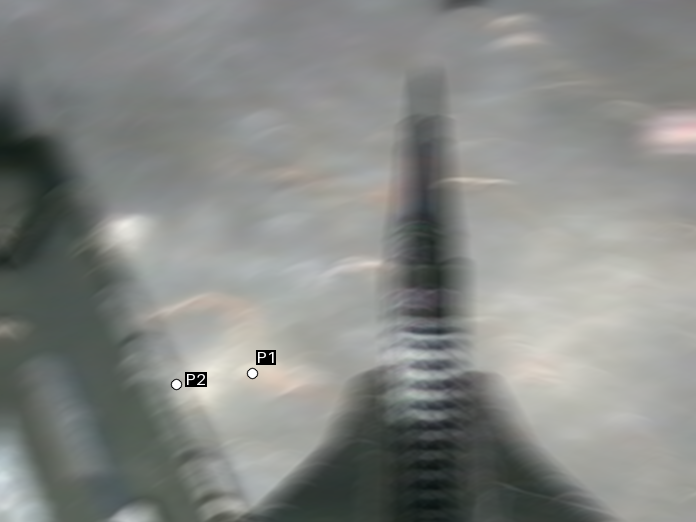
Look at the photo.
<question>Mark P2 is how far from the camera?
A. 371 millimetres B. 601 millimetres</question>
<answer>A.</answer>
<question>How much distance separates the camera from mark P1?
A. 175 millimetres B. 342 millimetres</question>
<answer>B.</answer>
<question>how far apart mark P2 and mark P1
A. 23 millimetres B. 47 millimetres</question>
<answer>B.</answer>
